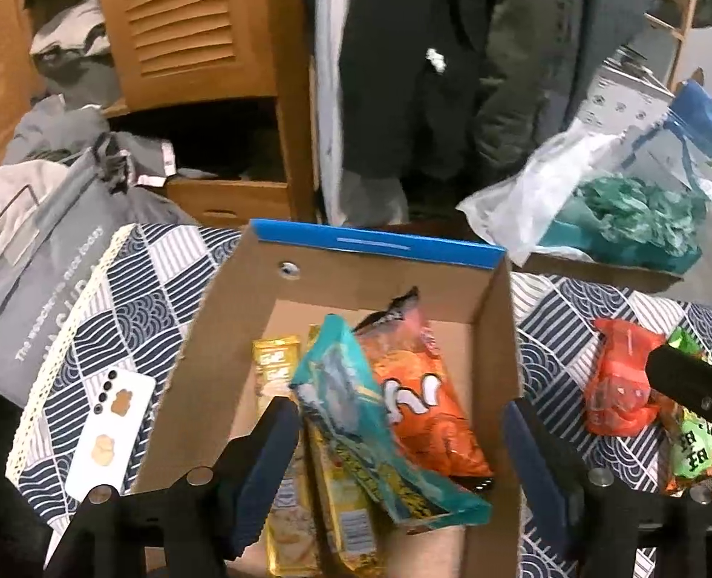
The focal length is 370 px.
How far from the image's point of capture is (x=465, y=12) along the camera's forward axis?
1.314ft

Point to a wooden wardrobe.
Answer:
(183, 1)

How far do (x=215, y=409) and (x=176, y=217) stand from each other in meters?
0.686

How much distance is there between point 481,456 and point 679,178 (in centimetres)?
52.2

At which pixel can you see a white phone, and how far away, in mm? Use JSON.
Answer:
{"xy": [111, 436], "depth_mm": 299}

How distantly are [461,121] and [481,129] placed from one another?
0.123ft

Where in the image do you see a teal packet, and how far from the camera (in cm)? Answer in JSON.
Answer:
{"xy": [353, 400], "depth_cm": 20.2}

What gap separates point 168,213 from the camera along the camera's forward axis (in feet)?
2.641

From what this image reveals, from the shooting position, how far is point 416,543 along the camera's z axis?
0.239 m

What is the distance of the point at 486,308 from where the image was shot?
32.2cm

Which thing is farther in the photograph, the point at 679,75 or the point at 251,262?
the point at 679,75

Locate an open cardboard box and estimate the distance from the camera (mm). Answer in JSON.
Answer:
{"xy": [339, 255], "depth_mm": 328}

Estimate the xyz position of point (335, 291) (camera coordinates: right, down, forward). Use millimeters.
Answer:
(-21, 3, 369)

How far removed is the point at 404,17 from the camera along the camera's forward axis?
1.344 ft

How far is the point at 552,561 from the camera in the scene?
20.6 centimetres

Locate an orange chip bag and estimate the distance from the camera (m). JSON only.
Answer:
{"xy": [426, 400], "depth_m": 0.251}

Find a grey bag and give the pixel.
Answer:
(32, 285)

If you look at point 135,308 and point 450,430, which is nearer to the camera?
point 450,430

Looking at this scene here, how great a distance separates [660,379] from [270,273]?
0.332 meters

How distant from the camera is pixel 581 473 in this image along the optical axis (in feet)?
0.217

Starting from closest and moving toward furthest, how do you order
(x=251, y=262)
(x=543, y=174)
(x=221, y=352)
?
(x=221, y=352)
(x=251, y=262)
(x=543, y=174)

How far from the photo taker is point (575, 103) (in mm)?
433

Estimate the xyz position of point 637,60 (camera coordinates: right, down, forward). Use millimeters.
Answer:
(596, -524, 524)
